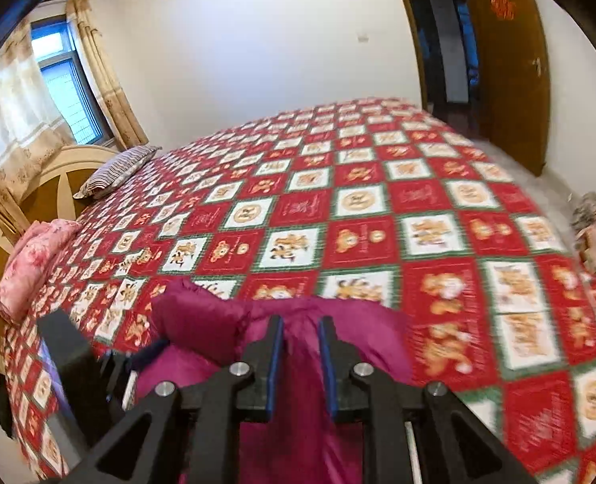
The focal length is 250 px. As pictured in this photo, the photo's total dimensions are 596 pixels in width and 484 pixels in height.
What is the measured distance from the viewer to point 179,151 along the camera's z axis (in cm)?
127.0

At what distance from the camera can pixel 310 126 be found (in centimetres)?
83.1

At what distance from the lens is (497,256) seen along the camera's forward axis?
8.91 inches

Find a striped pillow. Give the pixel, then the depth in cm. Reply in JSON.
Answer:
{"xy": [117, 168], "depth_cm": 117.8}

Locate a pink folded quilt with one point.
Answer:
(32, 260)

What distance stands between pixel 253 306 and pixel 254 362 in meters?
0.118

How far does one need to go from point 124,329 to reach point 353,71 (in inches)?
87.84

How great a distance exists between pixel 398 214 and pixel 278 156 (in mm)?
405

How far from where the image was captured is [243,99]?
187.2 centimetres

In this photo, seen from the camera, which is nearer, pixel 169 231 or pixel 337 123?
pixel 169 231

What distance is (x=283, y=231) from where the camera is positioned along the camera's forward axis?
37.2cm

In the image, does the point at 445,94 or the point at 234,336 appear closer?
the point at 234,336

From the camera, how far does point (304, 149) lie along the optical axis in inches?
24.85

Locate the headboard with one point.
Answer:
(44, 180)

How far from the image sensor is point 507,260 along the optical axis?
8.54 inches

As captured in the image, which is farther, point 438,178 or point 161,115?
point 161,115

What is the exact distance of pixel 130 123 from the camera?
1.519 meters

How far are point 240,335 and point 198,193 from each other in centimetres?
50.1

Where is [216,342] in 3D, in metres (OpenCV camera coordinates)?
(-0.067, 0.082, 0.182)

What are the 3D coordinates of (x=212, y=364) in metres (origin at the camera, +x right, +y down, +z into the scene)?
(-0.073, 0.103, 0.181)
